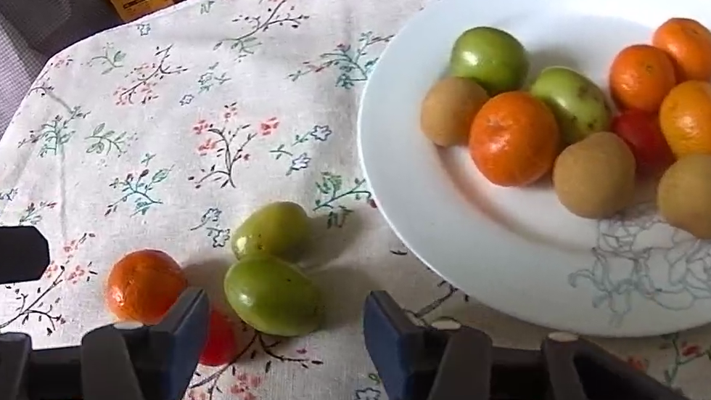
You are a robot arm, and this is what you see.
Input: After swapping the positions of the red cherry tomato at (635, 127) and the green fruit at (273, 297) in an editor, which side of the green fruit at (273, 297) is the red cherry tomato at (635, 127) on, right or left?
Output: Left
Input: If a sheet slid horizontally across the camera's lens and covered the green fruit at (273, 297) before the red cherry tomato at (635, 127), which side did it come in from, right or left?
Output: Left
